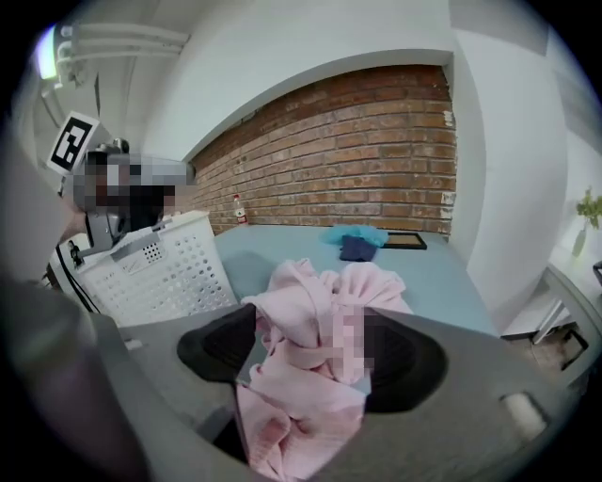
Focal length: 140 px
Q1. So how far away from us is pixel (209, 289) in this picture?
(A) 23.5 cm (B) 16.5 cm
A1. A

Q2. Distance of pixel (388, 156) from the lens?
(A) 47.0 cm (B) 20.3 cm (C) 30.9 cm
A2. A

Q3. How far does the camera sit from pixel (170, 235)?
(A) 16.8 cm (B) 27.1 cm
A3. A

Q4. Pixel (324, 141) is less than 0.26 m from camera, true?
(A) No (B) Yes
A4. A

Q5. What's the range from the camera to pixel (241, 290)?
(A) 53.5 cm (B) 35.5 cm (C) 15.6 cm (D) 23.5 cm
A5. B

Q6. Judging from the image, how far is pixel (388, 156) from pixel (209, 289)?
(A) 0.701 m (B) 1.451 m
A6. A

